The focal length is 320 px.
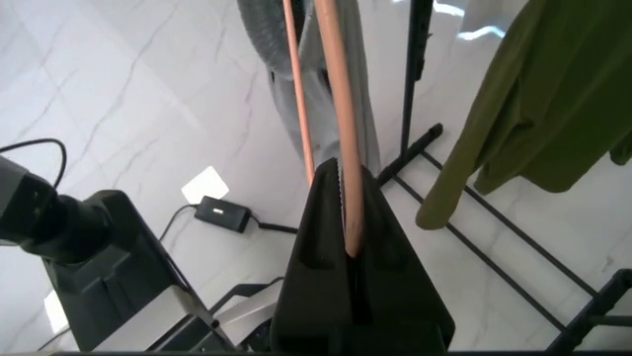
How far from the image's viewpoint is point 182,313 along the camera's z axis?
415 mm

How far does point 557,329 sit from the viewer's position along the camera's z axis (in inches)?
35.90

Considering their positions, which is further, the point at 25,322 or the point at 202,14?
the point at 202,14

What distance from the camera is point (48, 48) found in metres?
1.858

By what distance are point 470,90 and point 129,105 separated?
1.566m

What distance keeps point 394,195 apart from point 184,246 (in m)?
0.823

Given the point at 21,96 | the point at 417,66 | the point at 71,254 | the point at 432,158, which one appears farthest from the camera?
the point at 21,96

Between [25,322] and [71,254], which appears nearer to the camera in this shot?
[71,254]

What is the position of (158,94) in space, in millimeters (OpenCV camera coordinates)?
(-762, -408, 1562)

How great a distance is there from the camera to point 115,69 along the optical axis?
168.5cm

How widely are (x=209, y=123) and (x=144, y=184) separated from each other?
385 mm

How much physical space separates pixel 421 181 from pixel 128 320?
1.008m

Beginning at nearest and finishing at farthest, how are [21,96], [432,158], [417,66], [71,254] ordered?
[71,254] → [417,66] → [432,158] → [21,96]

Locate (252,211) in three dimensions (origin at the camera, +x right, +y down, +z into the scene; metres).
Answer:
(-0.236, 0.130, 1.237)

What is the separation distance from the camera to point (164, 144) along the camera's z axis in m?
1.433

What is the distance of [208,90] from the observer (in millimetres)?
1526

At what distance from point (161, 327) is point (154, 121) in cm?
130.4

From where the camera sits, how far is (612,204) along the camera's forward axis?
1.009 m

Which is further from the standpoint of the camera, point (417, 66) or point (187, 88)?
point (187, 88)

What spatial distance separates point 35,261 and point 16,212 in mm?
1303

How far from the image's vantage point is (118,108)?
1.566m

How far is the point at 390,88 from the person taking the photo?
4.427 feet

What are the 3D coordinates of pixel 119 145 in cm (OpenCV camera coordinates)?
(-89.7, -14.6, 147.0)
